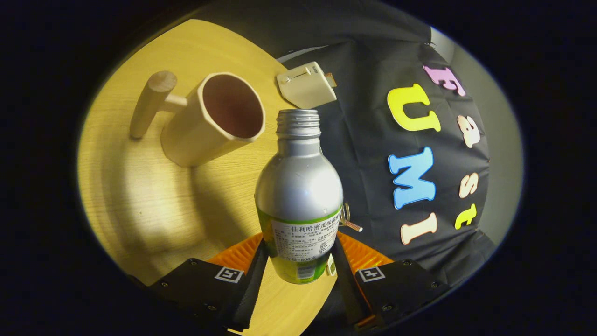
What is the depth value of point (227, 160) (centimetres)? 24.1 centimetres.
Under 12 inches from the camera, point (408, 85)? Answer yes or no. No.
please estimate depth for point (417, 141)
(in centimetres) 60.6 centimetres.
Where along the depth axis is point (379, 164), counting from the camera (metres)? 0.704 metres.
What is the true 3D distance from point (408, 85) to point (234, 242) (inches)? 41.9 inches.
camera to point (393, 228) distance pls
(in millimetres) 691 millimetres.
